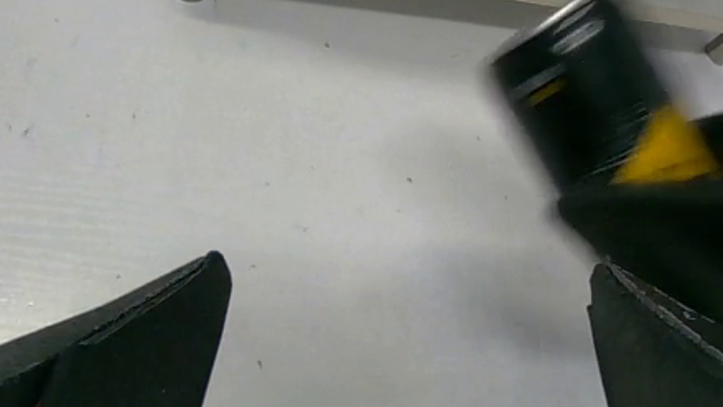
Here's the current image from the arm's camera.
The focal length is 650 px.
Prompt: What's the straight-line gap from fingertip to the dark can at (x=578, y=83)? Tell me briefly.
Response: Around 3.6 inches, I'd say.

